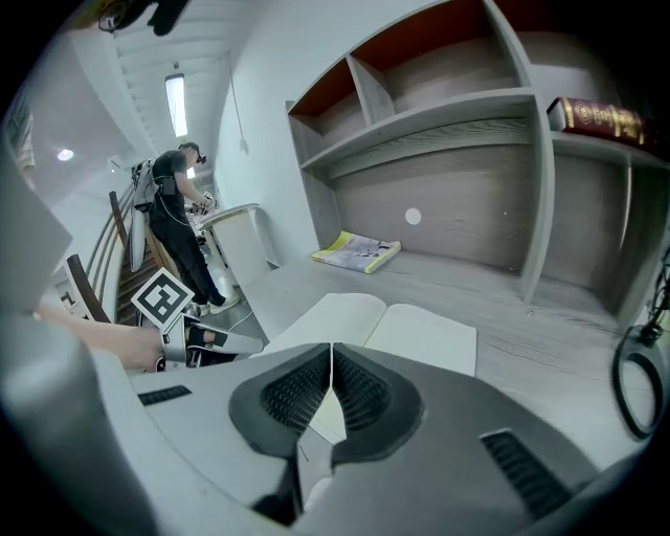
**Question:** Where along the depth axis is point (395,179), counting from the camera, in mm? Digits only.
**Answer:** 418

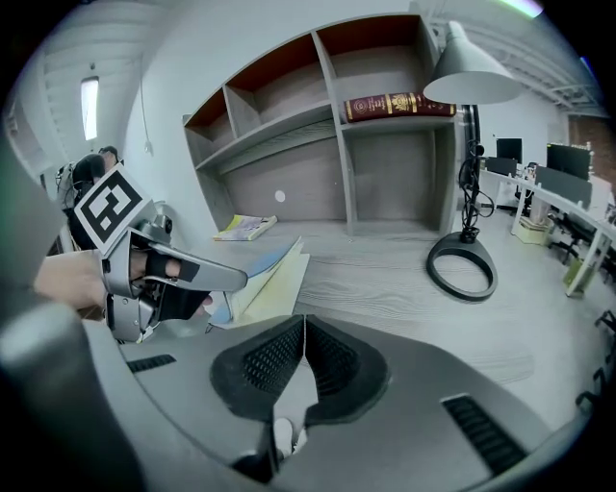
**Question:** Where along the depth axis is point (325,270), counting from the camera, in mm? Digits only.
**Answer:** 299

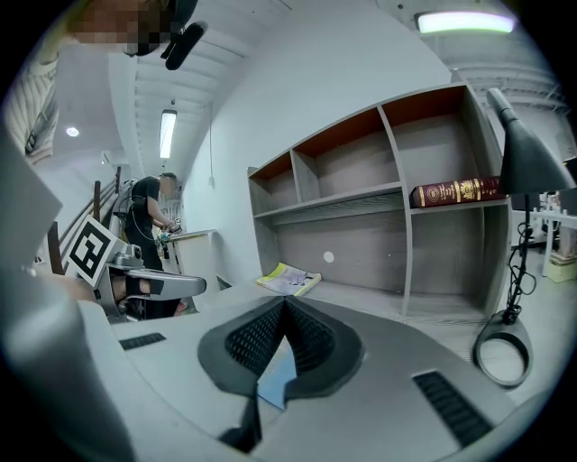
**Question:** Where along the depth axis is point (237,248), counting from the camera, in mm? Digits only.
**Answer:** 1235

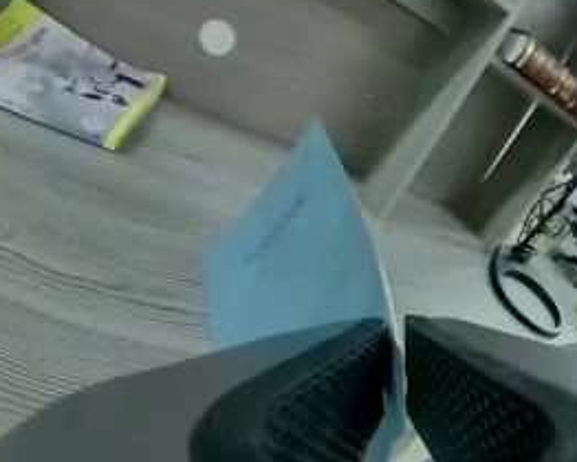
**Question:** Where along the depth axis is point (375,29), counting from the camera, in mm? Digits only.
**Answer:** 415

